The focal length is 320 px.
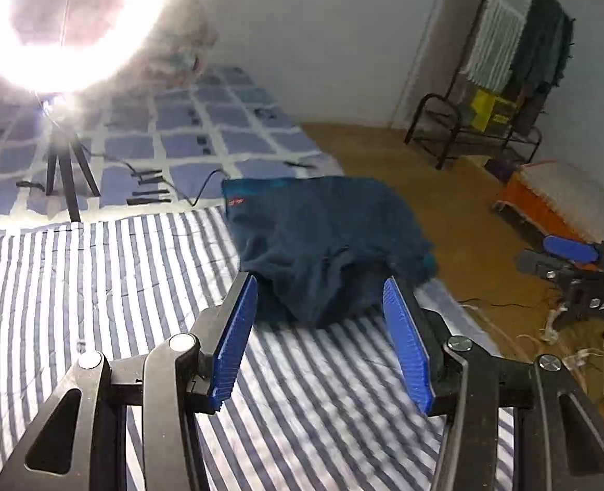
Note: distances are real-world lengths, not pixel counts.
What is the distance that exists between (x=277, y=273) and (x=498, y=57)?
6.963 feet

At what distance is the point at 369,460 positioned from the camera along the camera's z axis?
275 mm

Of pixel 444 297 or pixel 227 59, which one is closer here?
pixel 444 297

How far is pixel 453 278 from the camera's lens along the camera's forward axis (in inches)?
39.94

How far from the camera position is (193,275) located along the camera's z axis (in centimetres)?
41.2

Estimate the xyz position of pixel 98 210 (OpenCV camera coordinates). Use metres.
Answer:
(-0.344, -0.046, 0.455)

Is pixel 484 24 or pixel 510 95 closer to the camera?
pixel 484 24

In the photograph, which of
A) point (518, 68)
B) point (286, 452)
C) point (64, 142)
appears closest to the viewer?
point (286, 452)

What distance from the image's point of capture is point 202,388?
69 mm

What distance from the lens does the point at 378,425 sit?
0.309 m

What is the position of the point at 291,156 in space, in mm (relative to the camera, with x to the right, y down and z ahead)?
(-26, -216, 753)

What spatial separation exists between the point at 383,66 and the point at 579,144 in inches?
84.02

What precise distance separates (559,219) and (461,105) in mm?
1025

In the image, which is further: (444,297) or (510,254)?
(510,254)

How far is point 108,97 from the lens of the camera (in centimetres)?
77.5

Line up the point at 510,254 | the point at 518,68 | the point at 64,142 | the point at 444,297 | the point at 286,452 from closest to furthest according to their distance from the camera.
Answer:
the point at 286,452, the point at 64,142, the point at 444,297, the point at 510,254, the point at 518,68

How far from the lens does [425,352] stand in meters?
0.075

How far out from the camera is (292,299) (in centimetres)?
33.9

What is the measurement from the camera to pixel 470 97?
183.6cm

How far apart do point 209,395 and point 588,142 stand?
3413mm

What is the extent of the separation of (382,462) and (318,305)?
193 millimetres

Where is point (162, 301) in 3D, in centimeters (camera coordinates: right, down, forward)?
(-17.4, 7.4, 36.9)

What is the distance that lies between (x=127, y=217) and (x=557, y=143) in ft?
11.203
